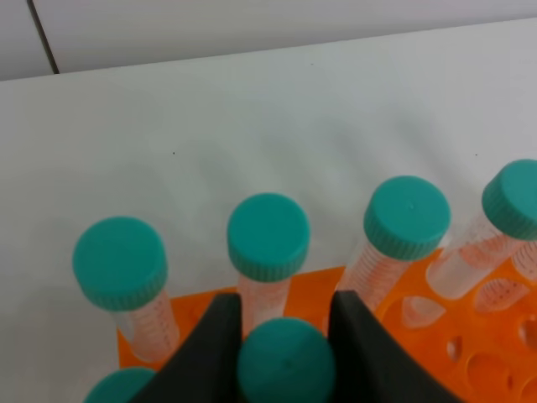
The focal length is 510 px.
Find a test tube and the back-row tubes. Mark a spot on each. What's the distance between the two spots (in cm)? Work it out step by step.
Test tube: pixel (285, 363), depth ≈ 9.9 cm
Back-row tubes: pixel (268, 238), depth ≈ 11.7 cm
Gap across the image ≈ 2.3 cm
Depth gap = 11.7 - 9.9 = 1.8 cm
Total distance = √(gap across the image² + depth gap²) = √(2.3² + 1.8²) = 2.9 cm
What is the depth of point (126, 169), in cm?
26.4
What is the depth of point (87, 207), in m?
0.250
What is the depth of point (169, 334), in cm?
15.4
